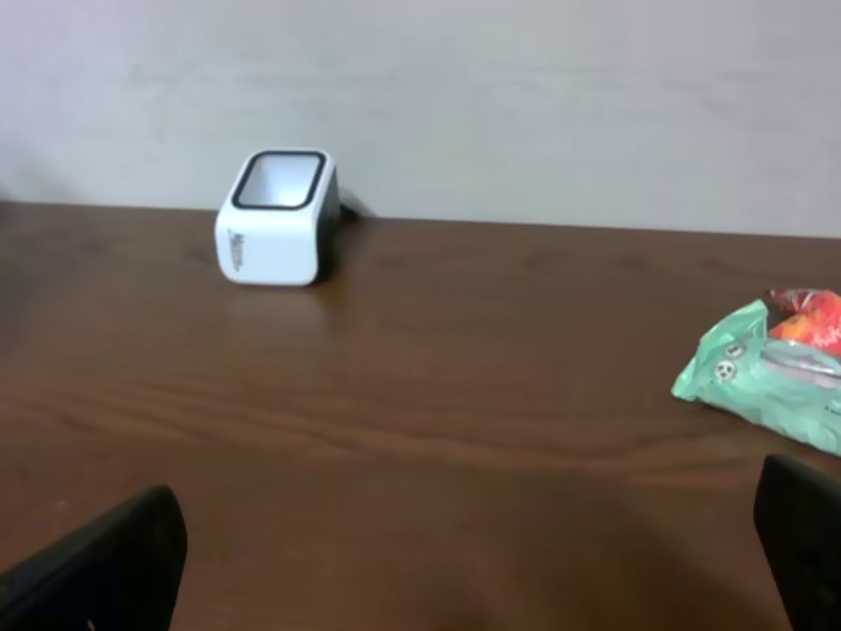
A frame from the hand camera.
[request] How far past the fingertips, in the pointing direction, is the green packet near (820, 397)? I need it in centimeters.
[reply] Approx. 19.7 cm.
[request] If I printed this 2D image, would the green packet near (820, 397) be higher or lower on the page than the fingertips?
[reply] The green packet near (820, 397) is higher in the 2D image.
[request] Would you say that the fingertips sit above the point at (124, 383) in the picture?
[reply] No.
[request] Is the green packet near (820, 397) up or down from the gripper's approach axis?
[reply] Go down.
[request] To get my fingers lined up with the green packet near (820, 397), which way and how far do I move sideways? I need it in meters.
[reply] Just about 0.204 m to the right.
